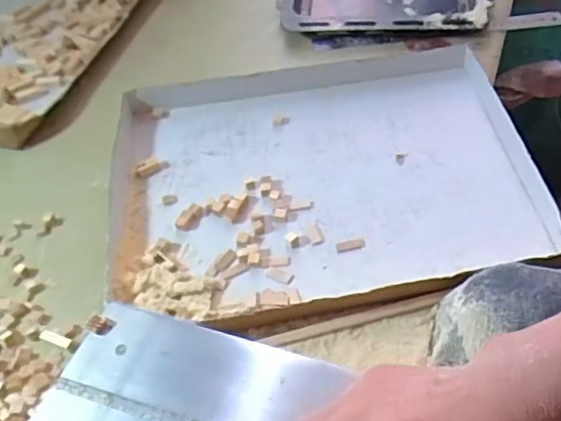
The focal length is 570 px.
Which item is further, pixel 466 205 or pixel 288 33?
pixel 288 33

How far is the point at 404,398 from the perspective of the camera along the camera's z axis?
26.9 cm

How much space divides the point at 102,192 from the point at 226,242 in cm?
15.8

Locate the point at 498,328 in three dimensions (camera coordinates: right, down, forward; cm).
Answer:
(14.2, 7.7, 35.7)

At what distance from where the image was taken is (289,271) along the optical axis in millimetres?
516

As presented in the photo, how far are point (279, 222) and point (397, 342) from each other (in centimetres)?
16.6

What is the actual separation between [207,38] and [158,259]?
1.275ft

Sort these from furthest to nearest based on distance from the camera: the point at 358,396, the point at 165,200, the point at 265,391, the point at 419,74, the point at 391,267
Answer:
the point at 419,74 > the point at 165,200 > the point at 391,267 > the point at 265,391 > the point at 358,396

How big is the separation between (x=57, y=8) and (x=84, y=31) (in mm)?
78

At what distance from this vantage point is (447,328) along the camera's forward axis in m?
0.404

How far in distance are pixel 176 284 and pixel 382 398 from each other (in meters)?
0.269

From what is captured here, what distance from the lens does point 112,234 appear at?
545 mm

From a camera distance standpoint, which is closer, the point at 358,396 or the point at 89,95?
the point at 358,396

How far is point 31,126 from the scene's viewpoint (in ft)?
2.161

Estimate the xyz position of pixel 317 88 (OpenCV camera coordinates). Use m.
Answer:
(0.043, -0.140, 0.669)

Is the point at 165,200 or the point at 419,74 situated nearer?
the point at 165,200

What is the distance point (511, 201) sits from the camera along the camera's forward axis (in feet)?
1.769

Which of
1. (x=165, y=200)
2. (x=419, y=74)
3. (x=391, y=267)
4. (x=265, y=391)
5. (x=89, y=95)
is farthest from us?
(x=89, y=95)

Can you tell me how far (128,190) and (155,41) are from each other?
287mm

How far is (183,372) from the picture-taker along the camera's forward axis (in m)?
0.367

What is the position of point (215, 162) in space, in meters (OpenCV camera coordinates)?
(-0.067, -0.049, 0.616)

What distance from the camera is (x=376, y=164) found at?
59.2 cm

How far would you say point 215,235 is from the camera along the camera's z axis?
1.803 feet
